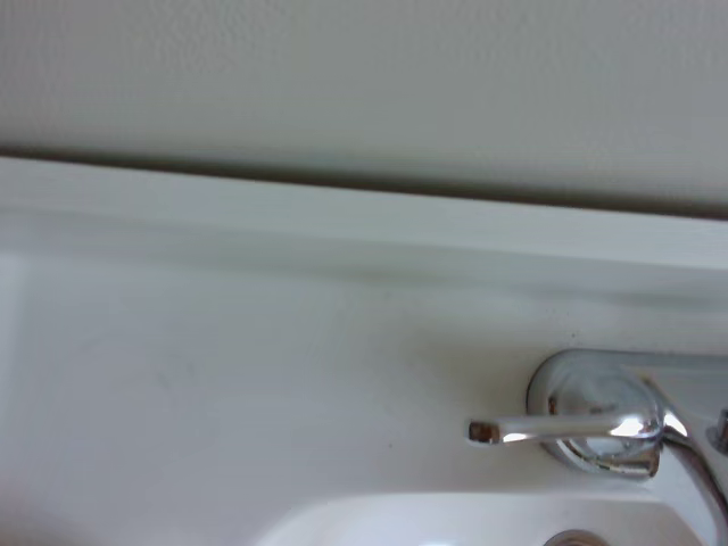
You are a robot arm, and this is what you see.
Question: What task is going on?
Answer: No clear task is visible; the view just shows a sink area with a faucet.

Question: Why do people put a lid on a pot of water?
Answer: A lid traps heat so the water boils faster.

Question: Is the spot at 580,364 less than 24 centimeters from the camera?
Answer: nope

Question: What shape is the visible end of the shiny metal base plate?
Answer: The end of the base plate is rounded.

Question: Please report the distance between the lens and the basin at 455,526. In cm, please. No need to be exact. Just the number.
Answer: 30

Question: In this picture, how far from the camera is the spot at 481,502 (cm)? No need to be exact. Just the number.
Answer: 30

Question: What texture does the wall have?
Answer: Slightly bumpy

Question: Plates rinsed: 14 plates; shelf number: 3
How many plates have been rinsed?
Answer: 14 plates have been rinsed.

